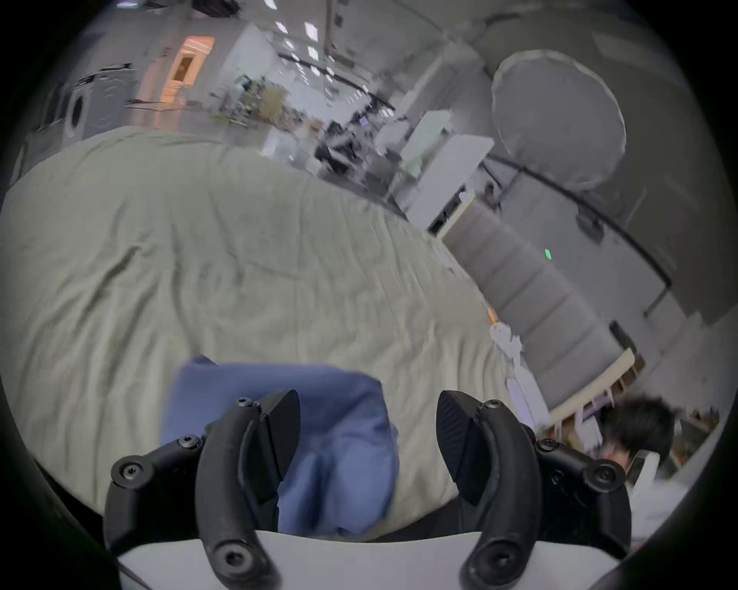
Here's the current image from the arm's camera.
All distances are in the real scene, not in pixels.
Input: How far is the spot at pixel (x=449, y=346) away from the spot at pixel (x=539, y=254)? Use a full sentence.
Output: The segment joining the spot at pixel (x=449, y=346) and the spot at pixel (x=539, y=254) has a length of 66.4 centimetres.
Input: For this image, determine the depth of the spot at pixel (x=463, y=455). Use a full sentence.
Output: The camera is separated from the spot at pixel (x=463, y=455) by 7.0 centimetres.
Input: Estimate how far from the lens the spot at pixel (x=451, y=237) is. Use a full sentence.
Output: The camera sees the spot at pixel (x=451, y=237) at a depth of 121.0 centimetres.
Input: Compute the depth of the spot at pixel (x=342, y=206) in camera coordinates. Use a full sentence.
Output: Looking through the camera, the spot at pixel (x=342, y=206) is about 84.3 centimetres away.
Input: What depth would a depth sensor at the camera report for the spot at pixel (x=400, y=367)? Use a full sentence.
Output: Seen from the camera, the spot at pixel (x=400, y=367) lies at a depth of 36.3 centimetres.
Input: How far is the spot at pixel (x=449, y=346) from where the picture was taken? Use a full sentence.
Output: The range from the camera to the spot at pixel (x=449, y=346) is 50.5 centimetres.
